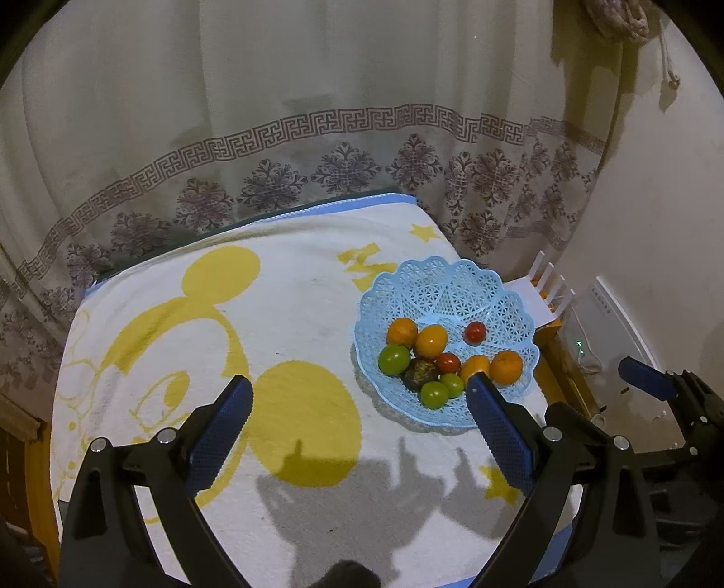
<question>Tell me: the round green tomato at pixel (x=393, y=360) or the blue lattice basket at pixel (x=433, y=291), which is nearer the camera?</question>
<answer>the round green tomato</answer>
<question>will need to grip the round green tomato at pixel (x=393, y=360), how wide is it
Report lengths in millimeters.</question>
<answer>32 mm</answer>
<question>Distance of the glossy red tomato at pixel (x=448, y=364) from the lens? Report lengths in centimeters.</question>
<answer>29.6 cm</answer>
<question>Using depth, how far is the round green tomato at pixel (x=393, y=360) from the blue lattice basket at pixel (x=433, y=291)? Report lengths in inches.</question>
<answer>5.0 in</answer>
